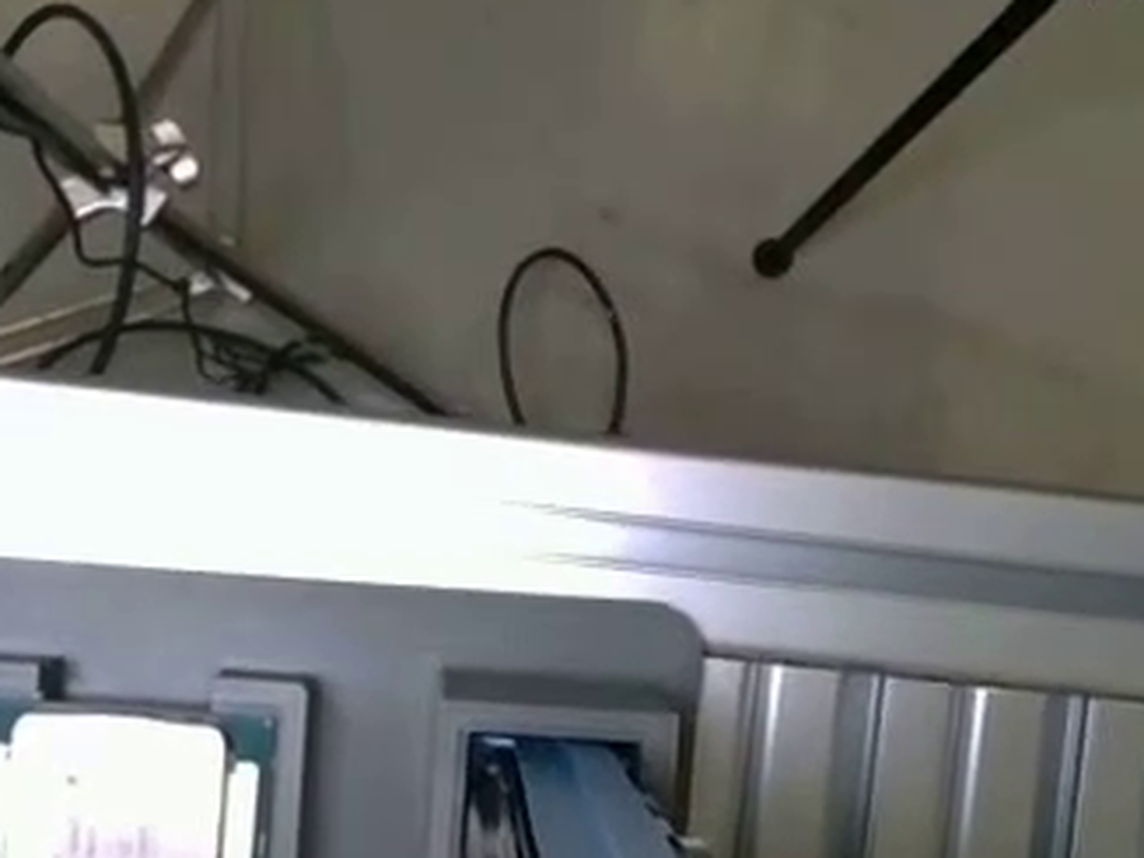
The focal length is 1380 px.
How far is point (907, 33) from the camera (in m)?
1.121
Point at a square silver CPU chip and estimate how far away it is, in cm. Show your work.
Position in the image: (117, 810)
Edge pixels: (4, 827), (220, 843)
Apparent size = sqrt((220 - 4)**2 + (843 - 827)**2) = 217 px
True size ~ 3.8 cm
Depth = focal length * true size / apparent size = 1380 * 3.8 / 217 = 24.2 cm
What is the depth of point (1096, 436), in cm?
112.0
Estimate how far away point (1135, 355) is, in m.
1.122
